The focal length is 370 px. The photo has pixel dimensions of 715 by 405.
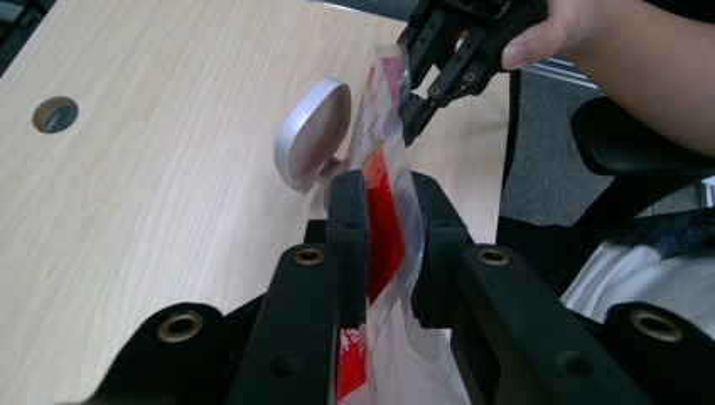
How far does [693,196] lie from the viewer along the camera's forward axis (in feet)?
3.658

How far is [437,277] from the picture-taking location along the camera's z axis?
8.5cm

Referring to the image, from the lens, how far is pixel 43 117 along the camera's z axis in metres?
0.415

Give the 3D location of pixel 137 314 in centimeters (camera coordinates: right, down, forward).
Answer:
(-20.7, 10.7, 34.5)

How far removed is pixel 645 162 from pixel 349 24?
0.374 metres

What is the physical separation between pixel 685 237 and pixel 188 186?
1.735ft

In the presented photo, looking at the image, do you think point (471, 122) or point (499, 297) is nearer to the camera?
point (499, 297)

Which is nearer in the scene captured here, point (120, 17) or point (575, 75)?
point (120, 17)

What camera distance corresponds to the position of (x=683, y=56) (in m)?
0.300

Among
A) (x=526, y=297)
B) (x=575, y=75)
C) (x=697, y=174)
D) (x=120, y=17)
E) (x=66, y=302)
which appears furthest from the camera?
(x=575, y=75)

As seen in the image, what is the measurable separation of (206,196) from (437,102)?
26.3cm

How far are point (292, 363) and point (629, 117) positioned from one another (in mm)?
452

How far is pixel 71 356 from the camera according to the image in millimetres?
330

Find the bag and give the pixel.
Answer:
[388,181]

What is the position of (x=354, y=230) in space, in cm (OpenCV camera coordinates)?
(0.0, 0.7, 8.4)

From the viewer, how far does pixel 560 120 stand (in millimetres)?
1161

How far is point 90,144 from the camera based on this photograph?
404mm

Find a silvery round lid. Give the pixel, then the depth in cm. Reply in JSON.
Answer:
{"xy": [312, 132], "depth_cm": 23.9}

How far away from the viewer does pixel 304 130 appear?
226 millimetres
